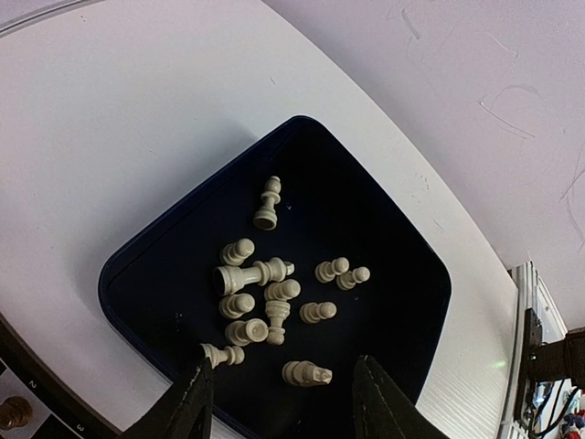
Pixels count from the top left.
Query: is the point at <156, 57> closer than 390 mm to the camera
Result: Yes.
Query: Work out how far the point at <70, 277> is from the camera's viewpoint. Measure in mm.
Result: Its depth is about 148 mm.
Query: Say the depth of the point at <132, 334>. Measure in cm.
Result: Looks like 10.8 cm.
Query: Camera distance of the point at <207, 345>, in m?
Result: Somewhere near 0.164 m.
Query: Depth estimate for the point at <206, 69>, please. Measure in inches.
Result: It's roughly 10.5 in from the lens.
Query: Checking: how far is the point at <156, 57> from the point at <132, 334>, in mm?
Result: About 242 mm, straight-line.
